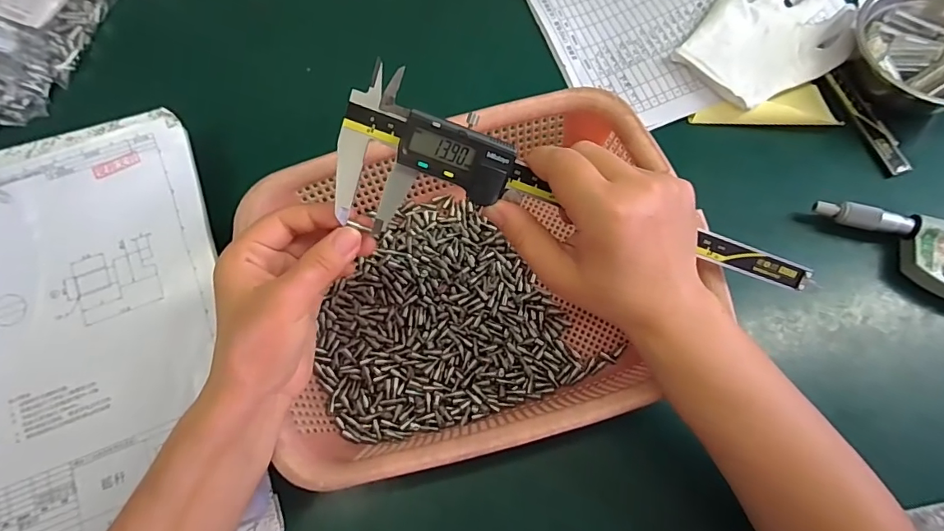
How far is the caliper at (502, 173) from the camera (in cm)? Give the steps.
Edge pixels: (338, 146), (812, 274)
Physical size ≈ 27.3 cm
Size in the image = √((812 - 338)² + (274 - 146)²) = 491 px
Focal length ≈ 470 px
Depth = focal length × physical size / size in the image = 470 × 27.3 / 491 = 26.1 cm
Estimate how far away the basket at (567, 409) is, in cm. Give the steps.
Edge pixels: (235, 230), (643, 128)
Physical size ≈ 28.7 cm
Size in the image = √((643 - 235)² + (230 - 128)²) = 421 px
Depth = focal length × physical size / size in the image = 470 × 28.7 / 421 = 32.0 cm
